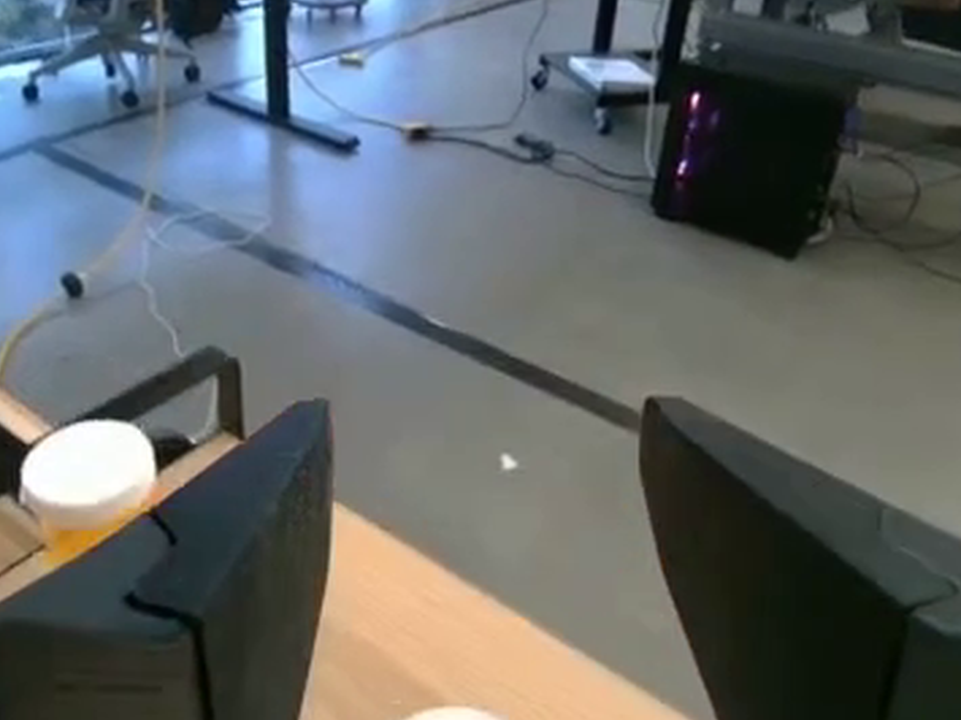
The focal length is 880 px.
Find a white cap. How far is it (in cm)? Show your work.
Location: (90, 458)
Edge pixels: (23, 473), (155, 473)
Span in the image = 155 - 23 = 132 px
Actual span ≈ 2.6 cm
Distance = focal length * actual span / span in the image = 880 * 2.6 / 132 = 17.3 cm
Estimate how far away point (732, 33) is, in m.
2.514
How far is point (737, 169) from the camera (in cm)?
247.4
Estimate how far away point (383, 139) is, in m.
3.078
